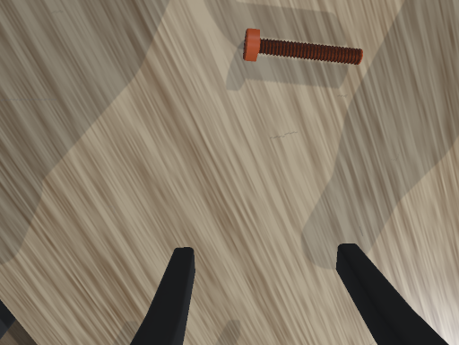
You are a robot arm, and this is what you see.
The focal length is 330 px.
From fingertips to the bolt, what's the distance? In m, please. No need to be exact.
0.08
The spot at [221, 320]: lateral and vertical shift needed to align the TCP? In m, please. No need to be exact.
left: 0.02, down: 0.07
Tell me whether the spot at [88, 294] is left or right of the end effector.
left
How far are the pincers' tips from the spot at [336, 139]? In m, please. No need to be exact.
0.07
How far off is the spot at [88, 294] from whoever took this picture? In m, please. No need to be exact.
0.16
